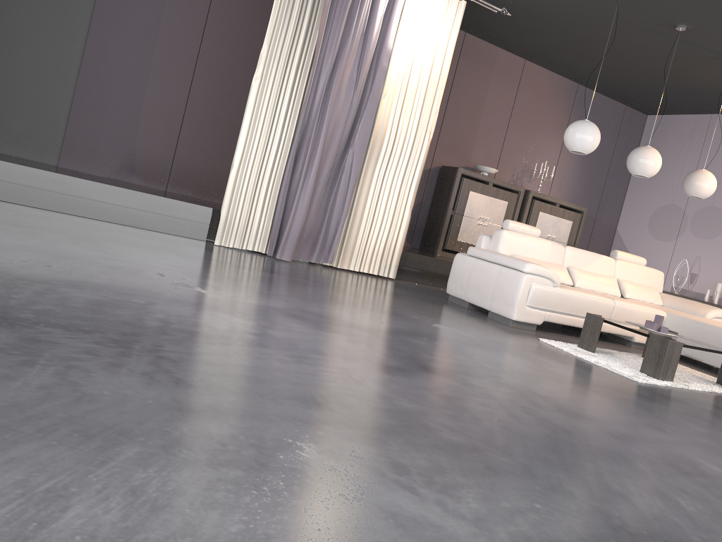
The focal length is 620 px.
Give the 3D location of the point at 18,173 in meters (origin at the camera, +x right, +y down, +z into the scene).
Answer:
(-2.61, -0.51, 4.77)

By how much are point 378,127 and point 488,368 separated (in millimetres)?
3328

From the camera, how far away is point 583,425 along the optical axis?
2.49 meters

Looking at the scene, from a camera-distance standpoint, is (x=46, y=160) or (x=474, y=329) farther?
(x=46, y=160)

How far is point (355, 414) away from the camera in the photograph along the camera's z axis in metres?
1.92

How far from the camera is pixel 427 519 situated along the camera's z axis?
1352 millimetres

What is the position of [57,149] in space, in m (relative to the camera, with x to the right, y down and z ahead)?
(-2.81, -0.84, 5.78)

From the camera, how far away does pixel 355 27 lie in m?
5.49

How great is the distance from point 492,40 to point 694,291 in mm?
4154

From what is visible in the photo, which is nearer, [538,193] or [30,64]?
[30,64]

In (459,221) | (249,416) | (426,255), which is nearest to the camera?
(249,416)

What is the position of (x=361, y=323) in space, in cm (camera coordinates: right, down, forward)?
(0, 46, 346)

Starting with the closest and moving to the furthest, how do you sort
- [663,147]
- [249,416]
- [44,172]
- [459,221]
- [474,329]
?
[249,416]
[474,329]
[44,172]
[459,221]
[663,147]

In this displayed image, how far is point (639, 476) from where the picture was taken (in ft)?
6.62

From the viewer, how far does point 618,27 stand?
6.25m

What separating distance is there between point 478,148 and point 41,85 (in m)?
4.95

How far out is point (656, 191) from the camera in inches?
349

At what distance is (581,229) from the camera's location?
27.7 feet

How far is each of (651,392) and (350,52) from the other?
3621 millimetres

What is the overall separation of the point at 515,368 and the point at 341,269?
117 inches

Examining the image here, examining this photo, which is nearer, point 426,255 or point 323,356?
point 323,356

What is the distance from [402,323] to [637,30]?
431 cm

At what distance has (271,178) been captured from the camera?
5.56m
